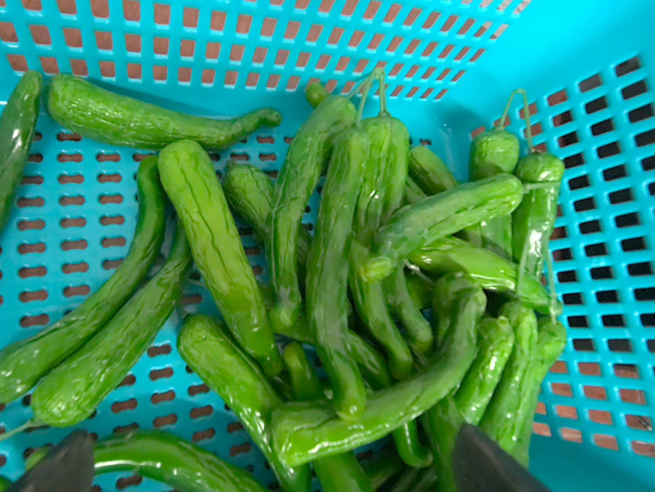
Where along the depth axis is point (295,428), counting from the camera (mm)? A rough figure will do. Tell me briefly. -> Estimated at 137 mm.
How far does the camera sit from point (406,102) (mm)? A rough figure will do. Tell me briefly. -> Roughly 210 mm from the viewpoint.
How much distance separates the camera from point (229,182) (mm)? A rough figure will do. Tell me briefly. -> The camera is 161 mm from point (229,182).
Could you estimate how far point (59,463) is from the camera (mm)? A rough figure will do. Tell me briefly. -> The camera is 74 mm from point (59,463).
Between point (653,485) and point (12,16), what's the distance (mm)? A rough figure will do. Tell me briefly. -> Roughly 305 mm in a straight line.
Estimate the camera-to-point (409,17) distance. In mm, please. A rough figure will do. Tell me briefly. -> 159 mm or so.
